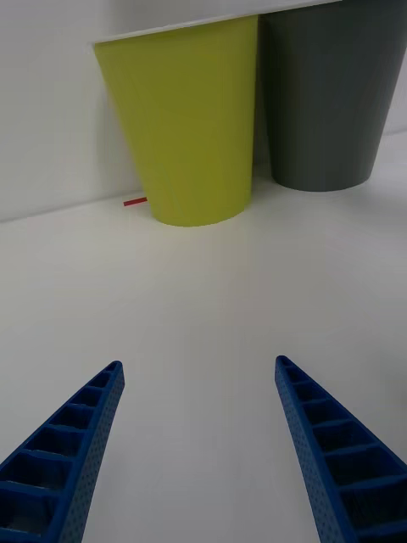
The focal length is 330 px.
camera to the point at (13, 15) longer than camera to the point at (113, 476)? Yes
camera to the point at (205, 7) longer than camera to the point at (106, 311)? Yes
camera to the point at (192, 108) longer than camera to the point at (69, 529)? Yes
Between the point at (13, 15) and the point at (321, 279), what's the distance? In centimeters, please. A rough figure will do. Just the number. 51
